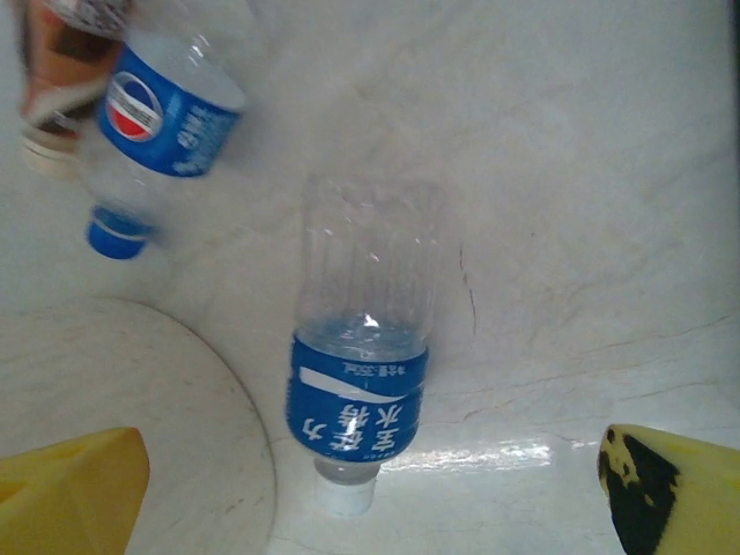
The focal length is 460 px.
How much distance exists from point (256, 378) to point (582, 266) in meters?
0.19

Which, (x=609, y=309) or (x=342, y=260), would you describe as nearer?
(x=609, y=309)

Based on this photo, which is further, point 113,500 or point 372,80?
point 372,80

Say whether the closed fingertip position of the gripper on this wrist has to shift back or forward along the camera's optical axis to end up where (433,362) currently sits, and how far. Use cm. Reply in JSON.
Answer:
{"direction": "forward", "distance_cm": 14.3}

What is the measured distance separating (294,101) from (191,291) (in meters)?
0.13

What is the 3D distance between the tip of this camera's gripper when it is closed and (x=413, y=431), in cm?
11.8

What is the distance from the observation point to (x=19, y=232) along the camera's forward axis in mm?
309

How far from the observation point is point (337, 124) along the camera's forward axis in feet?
0.75

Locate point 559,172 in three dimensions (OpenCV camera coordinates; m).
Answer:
(0.087, -0.047, 0.202)

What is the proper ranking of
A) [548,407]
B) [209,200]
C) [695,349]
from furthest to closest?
1. [209,200]
2. [548,407]
3. [695,349]

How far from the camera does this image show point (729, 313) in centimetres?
19.1

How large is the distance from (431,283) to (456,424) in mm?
76

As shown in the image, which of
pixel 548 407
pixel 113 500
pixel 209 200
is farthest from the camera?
pixel 209 200

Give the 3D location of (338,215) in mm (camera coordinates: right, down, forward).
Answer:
(-14, -33, 237)

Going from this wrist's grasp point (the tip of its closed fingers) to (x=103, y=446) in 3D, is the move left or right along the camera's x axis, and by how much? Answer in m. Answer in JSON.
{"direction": "left", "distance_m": 0.048}

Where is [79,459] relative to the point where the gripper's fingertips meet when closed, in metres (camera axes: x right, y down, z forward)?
(-0.049, -0.005, -0.017)

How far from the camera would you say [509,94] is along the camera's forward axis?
0.20 meters

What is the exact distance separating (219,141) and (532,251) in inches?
6.24

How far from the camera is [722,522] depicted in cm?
6.3

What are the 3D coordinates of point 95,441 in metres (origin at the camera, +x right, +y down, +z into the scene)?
(-0.049, 0.030, 0.083)

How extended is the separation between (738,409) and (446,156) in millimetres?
170

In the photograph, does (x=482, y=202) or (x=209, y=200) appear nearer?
(x=482, y=202)

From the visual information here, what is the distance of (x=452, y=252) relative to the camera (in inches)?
8.77

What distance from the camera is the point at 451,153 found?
0.704ft

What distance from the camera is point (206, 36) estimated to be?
0.24m

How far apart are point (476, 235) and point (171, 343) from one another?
184 mm

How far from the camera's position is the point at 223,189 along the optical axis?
10.04 inches
